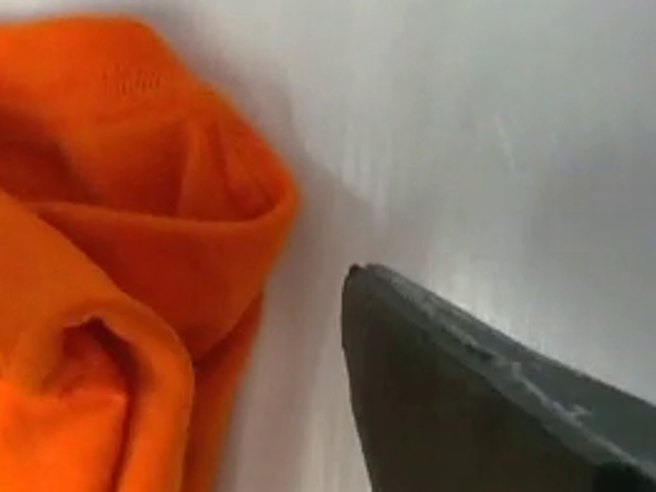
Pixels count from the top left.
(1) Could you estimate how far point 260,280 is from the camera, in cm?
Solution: 18.6 cm
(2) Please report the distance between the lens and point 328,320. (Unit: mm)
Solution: 186 mm
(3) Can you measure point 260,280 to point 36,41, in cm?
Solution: 6.9 cm
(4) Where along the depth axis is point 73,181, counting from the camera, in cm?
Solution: 19.8 cm
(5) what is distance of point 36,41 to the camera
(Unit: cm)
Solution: 20.9 cm
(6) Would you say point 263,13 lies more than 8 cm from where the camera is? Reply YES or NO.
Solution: YES
